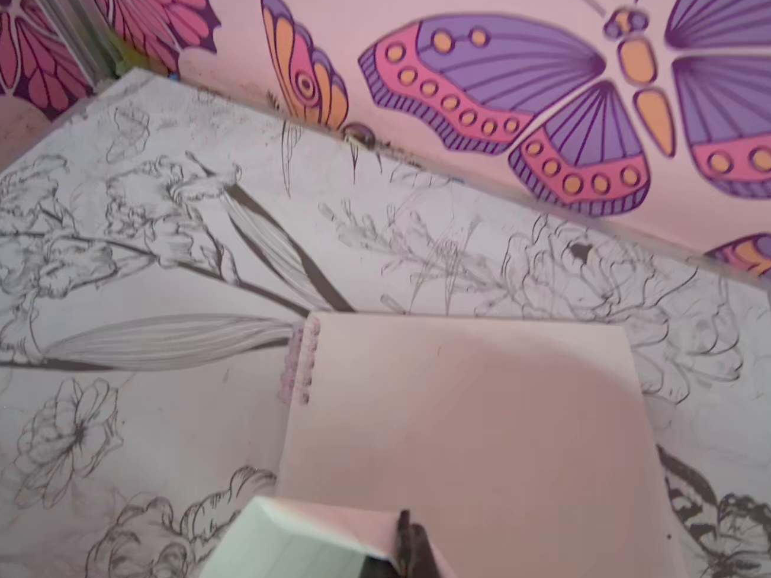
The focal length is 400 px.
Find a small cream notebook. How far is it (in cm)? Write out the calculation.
Position in the image: (475, 422)
Edge pixels: (285, 441), (663, 479)
Apparent span = √((663 - 285)² + (479 - 441)²) = 380 px
Actual span ≈ 18.7 cm
Distance = focal length · actual span / apparent span = 400 · 18.7 / 380 = 19.7 cm
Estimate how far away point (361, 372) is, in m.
0.22
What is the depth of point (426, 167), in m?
0.30
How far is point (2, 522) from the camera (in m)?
0.19
